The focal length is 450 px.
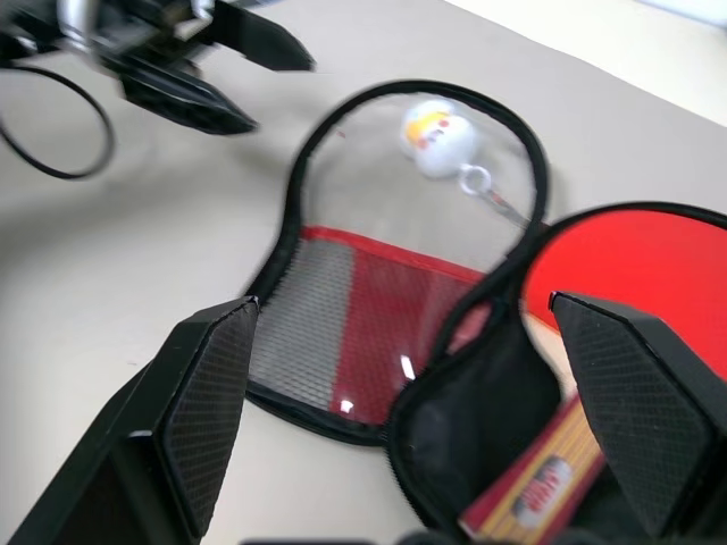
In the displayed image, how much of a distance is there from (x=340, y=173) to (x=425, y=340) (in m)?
0.163

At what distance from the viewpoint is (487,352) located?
23.9 centimetres

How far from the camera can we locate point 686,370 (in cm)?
6.7

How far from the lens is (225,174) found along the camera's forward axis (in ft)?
1.182

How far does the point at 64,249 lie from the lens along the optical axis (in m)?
0.323

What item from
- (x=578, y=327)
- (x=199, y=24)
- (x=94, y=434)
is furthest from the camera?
(x=199, y=24)

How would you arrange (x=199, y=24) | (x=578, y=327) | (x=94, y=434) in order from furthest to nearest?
(x=199, y=24), (x=578, y=327), (x=94, y=434)

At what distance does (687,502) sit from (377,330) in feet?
0.674

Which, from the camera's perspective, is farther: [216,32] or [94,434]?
[216,32]

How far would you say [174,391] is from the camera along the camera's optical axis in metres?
0.065

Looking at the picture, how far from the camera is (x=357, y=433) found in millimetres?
232

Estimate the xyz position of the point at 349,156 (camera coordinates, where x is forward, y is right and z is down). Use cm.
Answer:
(36.7, -0.7, -9.5)

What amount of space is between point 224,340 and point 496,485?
16.8 centimetres

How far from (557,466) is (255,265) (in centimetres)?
21.9

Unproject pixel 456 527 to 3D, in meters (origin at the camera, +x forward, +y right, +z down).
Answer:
(0.191, 0.042, 0.110)

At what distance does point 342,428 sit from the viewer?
234mm

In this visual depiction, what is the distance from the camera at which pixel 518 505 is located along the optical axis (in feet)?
0.628

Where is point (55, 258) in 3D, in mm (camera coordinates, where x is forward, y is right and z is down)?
(318, -217, -10)

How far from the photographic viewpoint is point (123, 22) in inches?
9.38

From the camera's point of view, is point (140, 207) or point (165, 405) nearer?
point (165, 405)

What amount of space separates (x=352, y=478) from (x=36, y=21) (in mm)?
287
